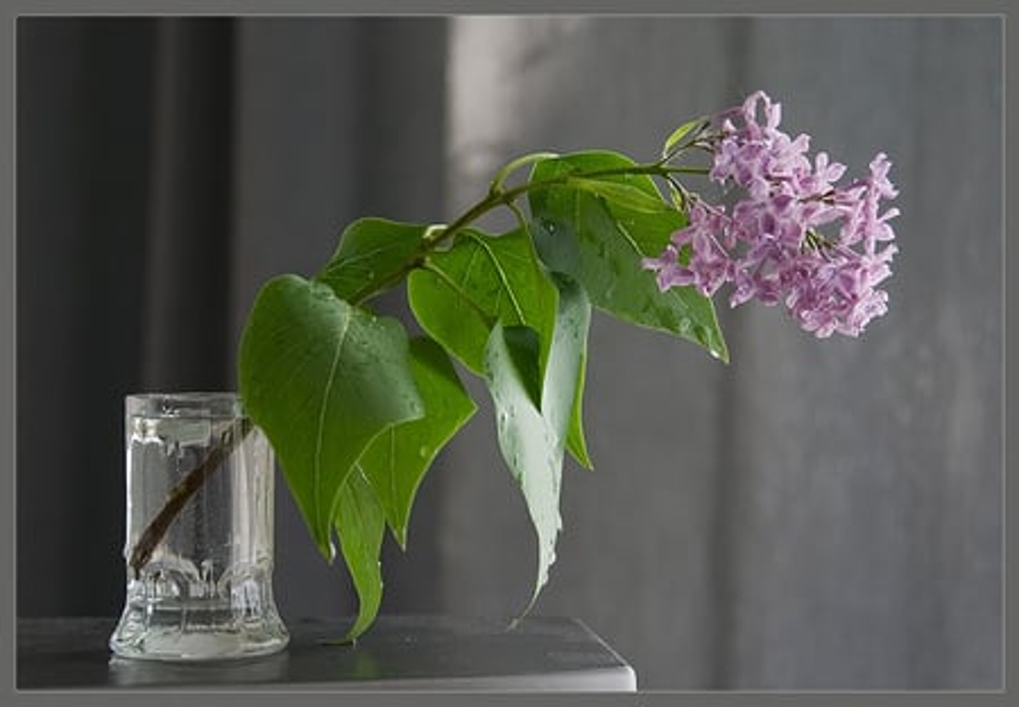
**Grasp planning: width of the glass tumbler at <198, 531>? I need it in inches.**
2.0

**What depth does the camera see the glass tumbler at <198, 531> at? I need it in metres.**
0.899

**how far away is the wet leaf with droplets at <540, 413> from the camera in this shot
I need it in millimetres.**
860

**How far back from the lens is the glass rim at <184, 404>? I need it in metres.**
0.901

